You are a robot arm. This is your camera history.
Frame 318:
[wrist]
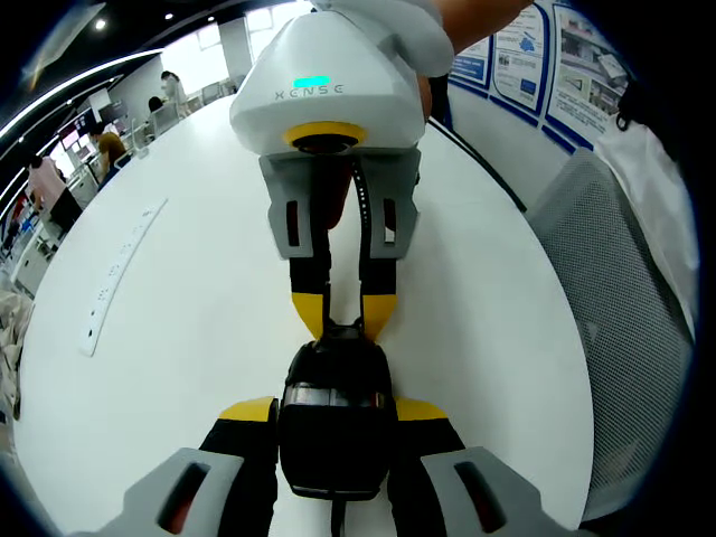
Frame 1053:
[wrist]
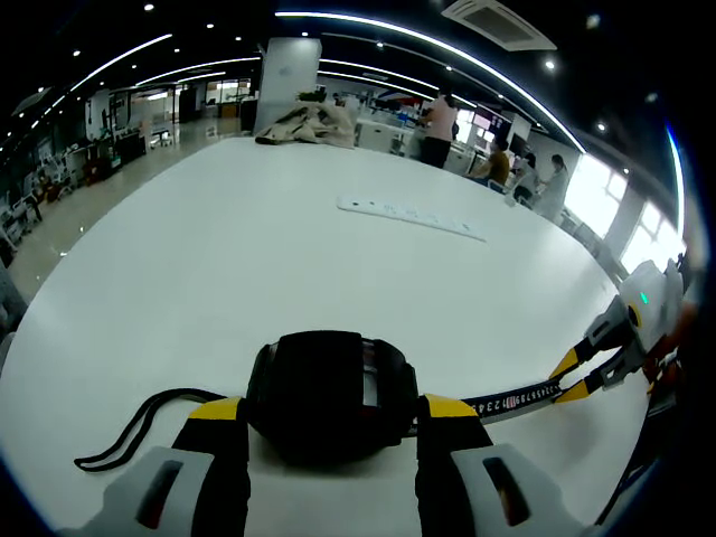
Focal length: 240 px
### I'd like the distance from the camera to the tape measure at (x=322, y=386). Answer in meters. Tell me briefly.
Depth: 0.080 metres.

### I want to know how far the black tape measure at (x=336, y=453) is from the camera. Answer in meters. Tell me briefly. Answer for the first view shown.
Roughly 0.064 metres.

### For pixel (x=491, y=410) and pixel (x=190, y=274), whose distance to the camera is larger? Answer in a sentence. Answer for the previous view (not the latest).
Pixel (x=190, y=274) is further away.

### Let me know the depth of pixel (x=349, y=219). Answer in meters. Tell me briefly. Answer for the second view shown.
Approximately 0.348 metres.

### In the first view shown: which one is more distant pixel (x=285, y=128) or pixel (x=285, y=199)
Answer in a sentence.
Pixel (x=285, y=199) is farther.

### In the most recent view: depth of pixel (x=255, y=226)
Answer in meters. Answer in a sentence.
It's about 0.294 metres away.

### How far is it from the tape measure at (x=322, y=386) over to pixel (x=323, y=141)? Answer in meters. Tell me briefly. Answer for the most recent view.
Roughly 0.876 metres in a straight line.

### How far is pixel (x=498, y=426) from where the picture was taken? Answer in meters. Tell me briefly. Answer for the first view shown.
Close to 0.128 metres.

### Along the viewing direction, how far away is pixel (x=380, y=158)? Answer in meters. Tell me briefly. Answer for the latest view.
Close to 0.742 metres.

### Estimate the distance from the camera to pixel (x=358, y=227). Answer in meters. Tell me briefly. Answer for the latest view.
Roughly 0.336 metres.

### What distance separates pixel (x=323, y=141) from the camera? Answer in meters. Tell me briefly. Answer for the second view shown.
Close to 0.754 metres.

